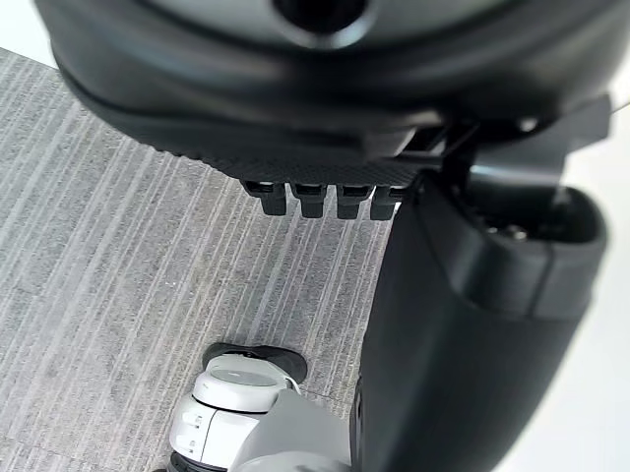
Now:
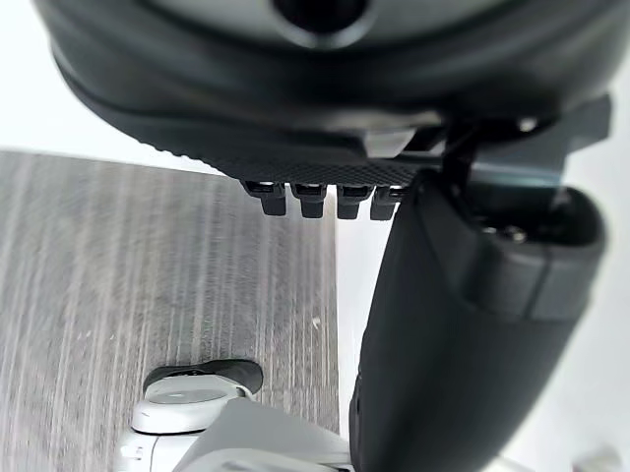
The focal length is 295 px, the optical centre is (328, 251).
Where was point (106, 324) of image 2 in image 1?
[190, 281]
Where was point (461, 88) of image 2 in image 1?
on the gripper
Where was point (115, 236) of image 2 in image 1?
[219, 207]
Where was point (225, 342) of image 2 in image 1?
[280, 331]
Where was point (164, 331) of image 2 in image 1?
[233, 303]
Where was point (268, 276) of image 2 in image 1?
[334, 283]
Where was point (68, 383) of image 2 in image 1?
[144, 321]
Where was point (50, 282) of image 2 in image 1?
[157, 231]
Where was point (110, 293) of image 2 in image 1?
[201, 255]
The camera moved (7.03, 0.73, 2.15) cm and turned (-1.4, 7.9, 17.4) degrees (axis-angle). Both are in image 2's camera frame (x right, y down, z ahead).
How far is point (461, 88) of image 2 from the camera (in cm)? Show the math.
Same point in image 1: it moves with the camera, so can't triangulate
Estimated depth ~ 4.7 cm
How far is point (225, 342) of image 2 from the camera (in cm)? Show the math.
Same point in image 1: (280, 331)
Lens distortion: small
With the camera's turn undone = (280, 331) rotated by (1.4, -7.9, -17.4) degrees = (264, 342)
Disparity in x = 264 - 225 = 39 px
Pixels from centre = 264 - 328 = -64 px
Depth = (focal length * move right - pixels from centre * move ahead) / disparity = (295 * 7.03 - (-64) * 2.15) / 39 = (2073.85 - (-137.6)) / 39 = 2211.45 / 39 = 56.7 cm
